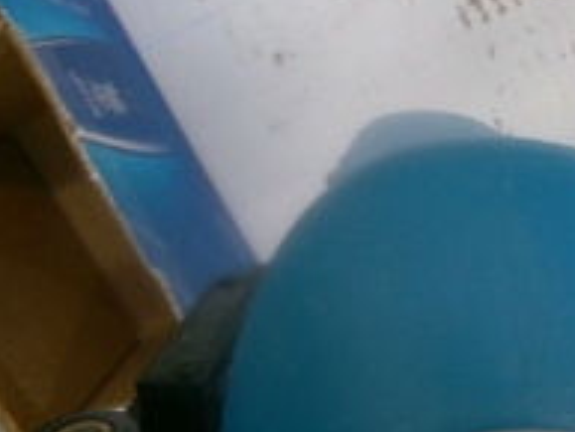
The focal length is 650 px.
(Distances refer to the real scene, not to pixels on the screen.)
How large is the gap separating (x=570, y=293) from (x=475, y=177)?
0.060 feet

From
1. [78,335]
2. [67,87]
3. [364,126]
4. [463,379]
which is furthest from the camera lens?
[364,126]

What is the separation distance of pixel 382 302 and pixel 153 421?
3.2cm

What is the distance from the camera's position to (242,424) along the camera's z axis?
7.6 centimetres

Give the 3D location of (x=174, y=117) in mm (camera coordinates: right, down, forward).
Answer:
(-69, -61, 428)

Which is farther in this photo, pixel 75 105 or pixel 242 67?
pixel 242 67

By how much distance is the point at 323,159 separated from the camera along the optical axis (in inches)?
16.88

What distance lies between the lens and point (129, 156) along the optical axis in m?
0.311

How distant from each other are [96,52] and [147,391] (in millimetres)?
297

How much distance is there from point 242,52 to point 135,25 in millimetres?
67

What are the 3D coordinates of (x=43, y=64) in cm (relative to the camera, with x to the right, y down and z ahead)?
(-9.3, -5.8, 27.1)

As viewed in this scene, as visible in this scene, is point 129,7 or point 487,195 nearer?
point 487,195

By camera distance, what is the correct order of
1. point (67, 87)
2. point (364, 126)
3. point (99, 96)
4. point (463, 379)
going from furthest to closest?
point (364, 126)
point (99, 96)
point (67, 87)
point (463, 379)

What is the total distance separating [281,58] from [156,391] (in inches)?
14.22

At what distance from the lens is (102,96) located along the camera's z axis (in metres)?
0.318

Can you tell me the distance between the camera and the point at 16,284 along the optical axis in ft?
1.173

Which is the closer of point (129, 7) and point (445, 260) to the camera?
point (445, 260)

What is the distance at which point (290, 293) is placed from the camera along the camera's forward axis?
7.8 centimetres

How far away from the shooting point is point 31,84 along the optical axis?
0.354m

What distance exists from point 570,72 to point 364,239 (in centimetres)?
38.7

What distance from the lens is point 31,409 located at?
31.3 cm

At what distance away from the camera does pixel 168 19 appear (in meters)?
0.423

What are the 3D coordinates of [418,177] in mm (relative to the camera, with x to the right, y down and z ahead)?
(16, -5, 79)
